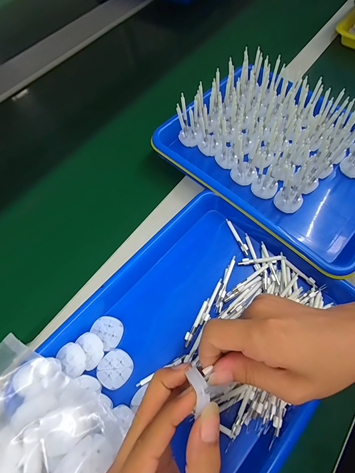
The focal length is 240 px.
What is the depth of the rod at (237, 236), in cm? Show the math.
Edge pixels: (227, 218), (247, 256)
Physical span ≈ 5.7 cm
Apparent span = √((247 − 227)² + (256 − 218)²) = 43 px
Distance from the camera = focal length × physical span / apparent span = 240 × 5.7 / 43 = 31.8 cm
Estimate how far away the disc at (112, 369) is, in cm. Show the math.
Edge pixels: (128, 354), (102, 385)
Physical span ≈ 4.4 cm
Apparent span = √((128 − 102)² + (385 − 354)²) = 40 px
Distance from the camera = focal length × physical span / apparent span = 240 × 4.4 / 40 = 26.4 cm
